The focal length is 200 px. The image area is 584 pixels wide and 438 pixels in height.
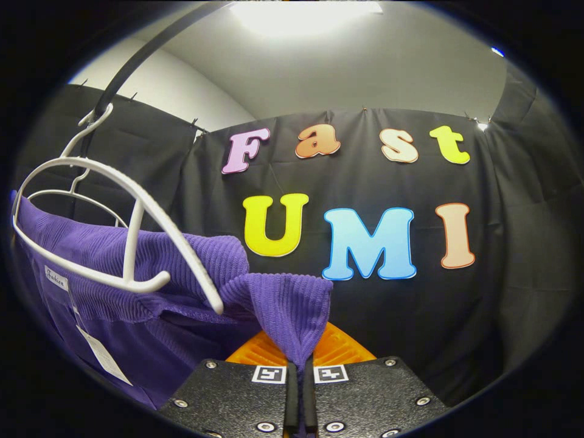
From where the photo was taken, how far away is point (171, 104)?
4.166 ft

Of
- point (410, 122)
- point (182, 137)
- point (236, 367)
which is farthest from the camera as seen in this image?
point (182, 137)

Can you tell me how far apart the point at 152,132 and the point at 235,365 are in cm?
150.5

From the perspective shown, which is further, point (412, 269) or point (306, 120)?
point (306, 120)

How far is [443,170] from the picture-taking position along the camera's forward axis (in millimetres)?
687

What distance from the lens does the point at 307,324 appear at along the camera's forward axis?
10.1cm

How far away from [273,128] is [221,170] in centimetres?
44.2

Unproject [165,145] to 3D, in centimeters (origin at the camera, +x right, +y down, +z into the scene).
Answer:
(-89.4, -59.5, 107.0)

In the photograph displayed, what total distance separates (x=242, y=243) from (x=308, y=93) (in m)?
2.550

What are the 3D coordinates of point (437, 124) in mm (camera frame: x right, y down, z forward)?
(819, -625, 748)

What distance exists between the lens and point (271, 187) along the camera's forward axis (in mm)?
986

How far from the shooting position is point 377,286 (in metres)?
0.654

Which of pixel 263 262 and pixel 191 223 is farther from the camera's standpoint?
pixel 191 223

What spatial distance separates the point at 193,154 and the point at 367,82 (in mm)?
2301

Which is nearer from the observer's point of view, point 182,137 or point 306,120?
point 306,120

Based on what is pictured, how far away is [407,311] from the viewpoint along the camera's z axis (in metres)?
0.589

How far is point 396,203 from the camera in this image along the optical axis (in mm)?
723

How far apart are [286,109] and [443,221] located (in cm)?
293.5

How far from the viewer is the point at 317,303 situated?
0.106 meters

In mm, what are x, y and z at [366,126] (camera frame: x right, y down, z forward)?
(398, -577, 896)

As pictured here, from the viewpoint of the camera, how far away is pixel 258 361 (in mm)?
77

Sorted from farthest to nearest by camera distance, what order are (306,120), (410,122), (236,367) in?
(306,120), (410,122), (236,367)

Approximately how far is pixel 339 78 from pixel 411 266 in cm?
255.5
